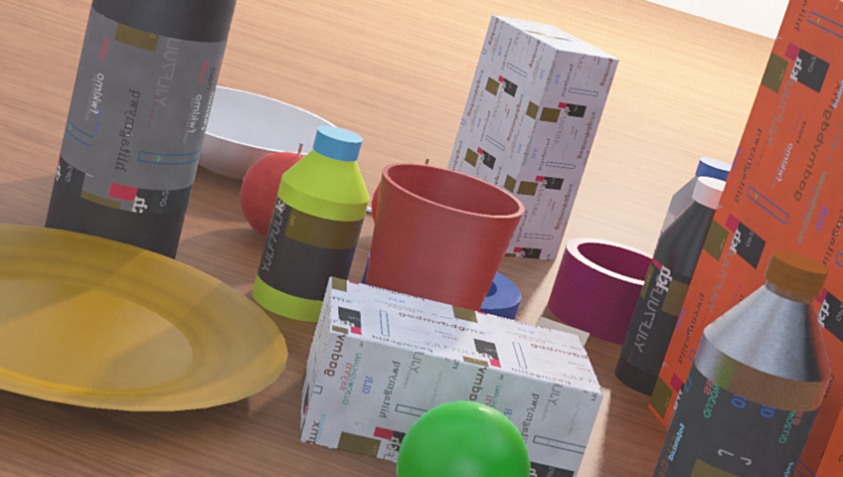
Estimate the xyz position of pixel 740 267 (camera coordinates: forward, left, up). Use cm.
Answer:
(93.6, -19.3, -1.8)

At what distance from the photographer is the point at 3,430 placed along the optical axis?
29.57 inches

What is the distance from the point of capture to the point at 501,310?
3.443 ft

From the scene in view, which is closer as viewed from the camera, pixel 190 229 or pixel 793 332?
pixel 793 332

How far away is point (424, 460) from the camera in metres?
0.747

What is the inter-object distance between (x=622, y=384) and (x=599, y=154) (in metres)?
0.688

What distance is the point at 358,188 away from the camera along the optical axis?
3.229 ft

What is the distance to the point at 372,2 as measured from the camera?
2253 millimetres

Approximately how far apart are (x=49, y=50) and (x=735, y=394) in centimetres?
90.1

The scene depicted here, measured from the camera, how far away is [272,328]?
0.918 m

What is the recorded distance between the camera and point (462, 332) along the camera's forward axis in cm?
86.1

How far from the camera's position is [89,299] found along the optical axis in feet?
3.025

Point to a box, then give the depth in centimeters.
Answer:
[533,124], 120.8 centimeters

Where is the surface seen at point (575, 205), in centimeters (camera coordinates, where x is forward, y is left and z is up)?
(146.4, -14.5, 3.2)

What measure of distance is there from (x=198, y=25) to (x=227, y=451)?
0.953 ft

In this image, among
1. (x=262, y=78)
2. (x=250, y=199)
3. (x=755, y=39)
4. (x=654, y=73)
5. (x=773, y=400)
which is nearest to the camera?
(x=773, y=400)

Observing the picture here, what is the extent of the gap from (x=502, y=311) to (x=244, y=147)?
266mm

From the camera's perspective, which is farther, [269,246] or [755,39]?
[755,39]
